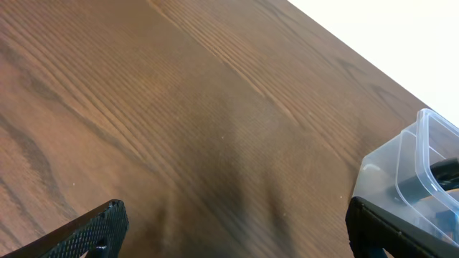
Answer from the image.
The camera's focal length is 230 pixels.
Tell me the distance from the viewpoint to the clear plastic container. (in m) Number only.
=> 0.224
